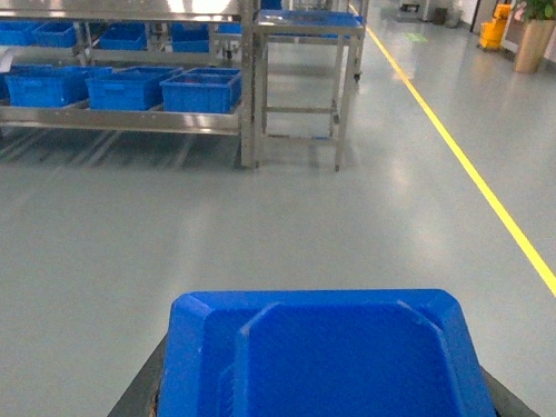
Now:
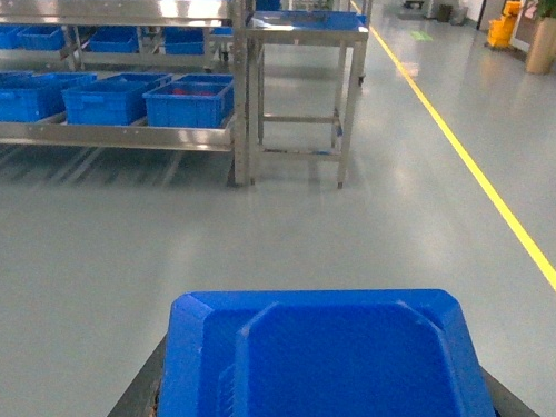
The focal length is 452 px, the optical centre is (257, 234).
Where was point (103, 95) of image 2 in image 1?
[124, 83]
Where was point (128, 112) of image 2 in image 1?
[146, 99]
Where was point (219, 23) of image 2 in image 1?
[229, 18]
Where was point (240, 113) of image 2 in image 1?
[247, 102]
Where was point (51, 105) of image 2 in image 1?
[75, 92]
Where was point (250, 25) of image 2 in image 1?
[256, 21]
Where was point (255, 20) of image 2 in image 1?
[260, 17]
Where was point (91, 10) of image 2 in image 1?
[116, 6]
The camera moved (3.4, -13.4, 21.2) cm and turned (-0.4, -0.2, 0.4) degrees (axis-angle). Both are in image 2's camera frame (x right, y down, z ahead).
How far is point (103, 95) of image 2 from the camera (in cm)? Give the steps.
In image 1: (124, 83)
Lens distortion: small
Corrected for the turn = (124, 83) rotated by (0.4, 0.2, -0.4) degrees = (124, 81)
Shift in x = 124 - 103 = 21 px
Pixels from centre = 124 - 257 = -133 px
Depth = (focal length * move right - pixels from centre * move ahead) / shift = (452 * 3.4 - (-133) * 21.2) / 21 = (1536.8 - (-2819.6)) / 21 = 4356.4 / 21 = 207.4 cm
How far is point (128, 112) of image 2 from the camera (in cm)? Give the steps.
In image 1: (146, 99)
Lens distortion: small
Corrected for the turn = (146, 99) rotated by (0.4, 0.2, -0.4) degrees = (146, 96)
Shift in x = 146 - 128 = 18 px
Pixels from centre = 146 - 257 = -111 px
Depth = (focal length * move right - pixels from centre * move ahead) / shift = (452 * 3.4 - (-111) * 21.2) / 18 = (1536.8 - (-2353.2)) / 18 = 3890 / 18 = 216.1 cm
